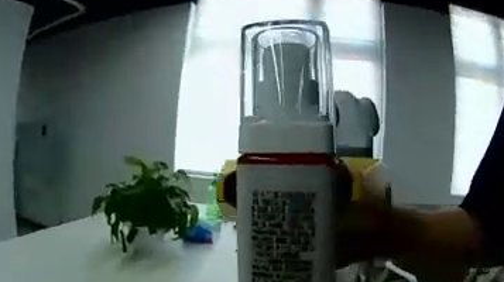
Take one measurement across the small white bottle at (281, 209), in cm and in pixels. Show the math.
True size ≈ 2.8 cm
Opposite edges: (237, 209), (333, 209)
Size in pixels = 333 − 237 = 96 px
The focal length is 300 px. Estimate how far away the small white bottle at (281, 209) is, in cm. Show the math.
Depth = focal length × true size / size in pixels = 300 × 2.8 / 96 = 8.8 cm
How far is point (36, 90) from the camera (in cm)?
275.8
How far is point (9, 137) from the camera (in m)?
2.110
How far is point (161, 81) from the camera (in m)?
2.530
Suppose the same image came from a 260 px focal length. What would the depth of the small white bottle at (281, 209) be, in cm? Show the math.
Depth = focal length × true size / size in pixels = 260 × 2.8 / 96 = 7.6 cm
